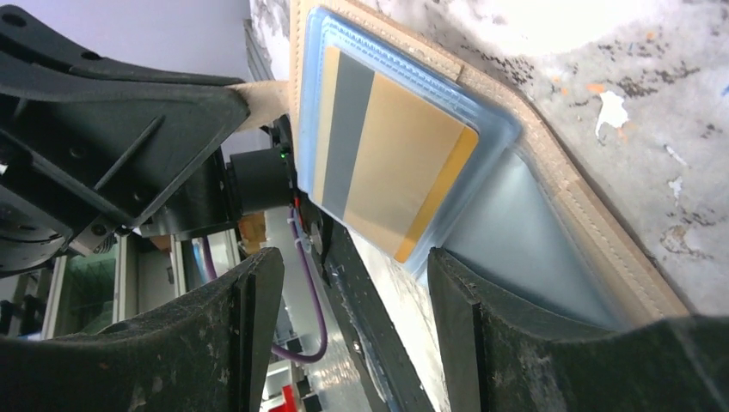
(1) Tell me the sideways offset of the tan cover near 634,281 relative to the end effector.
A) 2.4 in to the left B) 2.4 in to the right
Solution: B
